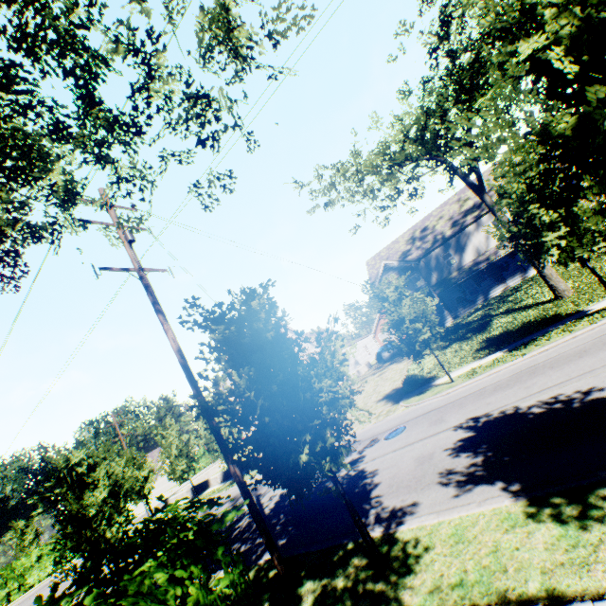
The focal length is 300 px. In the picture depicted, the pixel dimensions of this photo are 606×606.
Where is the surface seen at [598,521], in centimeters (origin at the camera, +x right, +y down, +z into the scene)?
(411, 303, 421)

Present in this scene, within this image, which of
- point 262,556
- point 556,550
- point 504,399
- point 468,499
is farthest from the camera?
point 504,399

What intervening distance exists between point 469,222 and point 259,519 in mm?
29880

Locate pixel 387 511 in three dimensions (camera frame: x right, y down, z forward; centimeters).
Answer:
(214, 528, 766)

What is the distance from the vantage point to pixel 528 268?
87.7 feet

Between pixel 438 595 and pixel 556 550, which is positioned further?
pixel 438 595

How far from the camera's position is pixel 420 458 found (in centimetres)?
936

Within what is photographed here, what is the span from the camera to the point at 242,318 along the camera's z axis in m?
6.12

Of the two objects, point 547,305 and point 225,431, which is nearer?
point 547,305

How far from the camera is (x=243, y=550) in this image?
10.5 m

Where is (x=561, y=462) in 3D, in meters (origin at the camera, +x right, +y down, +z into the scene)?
(4.98, 3.08, 5.85)

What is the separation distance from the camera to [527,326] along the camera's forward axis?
1644 cm

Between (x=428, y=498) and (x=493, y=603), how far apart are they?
3.34m

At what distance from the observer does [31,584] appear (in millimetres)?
32938

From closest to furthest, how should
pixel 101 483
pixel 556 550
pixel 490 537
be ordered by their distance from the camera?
pixel 556 550, pixel 490 537, pixel 101 483

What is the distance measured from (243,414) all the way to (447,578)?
4171 millimetres

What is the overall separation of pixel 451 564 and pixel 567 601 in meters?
1.73

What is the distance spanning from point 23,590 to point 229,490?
3126 centimetres

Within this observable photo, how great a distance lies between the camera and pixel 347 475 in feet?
37.8

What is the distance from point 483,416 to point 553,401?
2090mm

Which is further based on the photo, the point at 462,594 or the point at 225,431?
the point at 225,431

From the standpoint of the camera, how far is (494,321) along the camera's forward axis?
20.6 metres

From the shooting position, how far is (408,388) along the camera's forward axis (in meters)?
18.2
